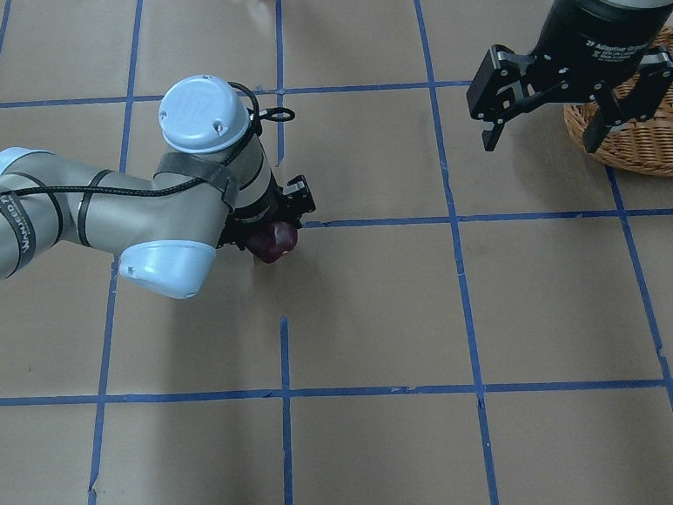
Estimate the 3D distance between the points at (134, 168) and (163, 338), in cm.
27.7
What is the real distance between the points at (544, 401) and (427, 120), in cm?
43.9
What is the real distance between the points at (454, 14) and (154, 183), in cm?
71.7
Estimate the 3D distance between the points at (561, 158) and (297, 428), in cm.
55.4
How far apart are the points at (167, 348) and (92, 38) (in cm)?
56.7
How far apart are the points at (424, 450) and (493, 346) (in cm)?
16.5
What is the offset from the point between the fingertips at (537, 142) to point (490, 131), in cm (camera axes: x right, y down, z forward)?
-5.1, -0.7, -2.0
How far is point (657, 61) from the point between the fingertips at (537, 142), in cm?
11.5
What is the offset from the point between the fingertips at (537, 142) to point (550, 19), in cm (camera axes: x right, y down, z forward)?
-4.2, -7.2, -11.7
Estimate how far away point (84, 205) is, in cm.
53.5
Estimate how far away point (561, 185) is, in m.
0.888
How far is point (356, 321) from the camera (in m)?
0.821
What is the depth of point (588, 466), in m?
0.731
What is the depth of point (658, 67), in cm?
47.3
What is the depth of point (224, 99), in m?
0.531
